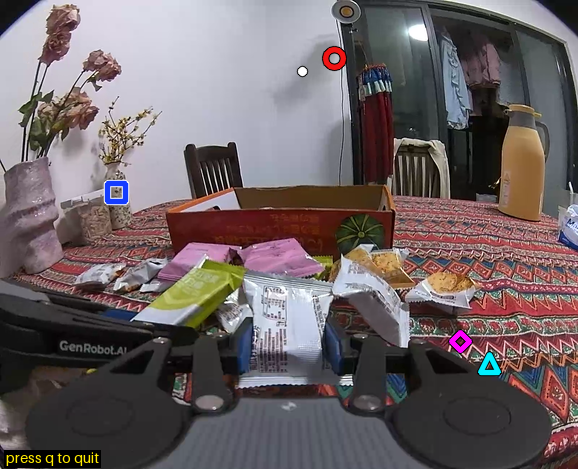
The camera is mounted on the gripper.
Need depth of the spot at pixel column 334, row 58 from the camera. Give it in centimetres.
165.8 centimetres.
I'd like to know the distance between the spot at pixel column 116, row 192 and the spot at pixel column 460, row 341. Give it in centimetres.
80.5 centimetres.
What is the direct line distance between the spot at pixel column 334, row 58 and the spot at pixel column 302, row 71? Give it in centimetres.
28.7 centimetres.
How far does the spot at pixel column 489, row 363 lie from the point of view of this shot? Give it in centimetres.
14.9 centimetres.
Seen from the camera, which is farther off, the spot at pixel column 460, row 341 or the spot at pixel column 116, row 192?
The spot at pixel column 116, row 192.
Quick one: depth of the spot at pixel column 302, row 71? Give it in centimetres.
175.7 centimetres.
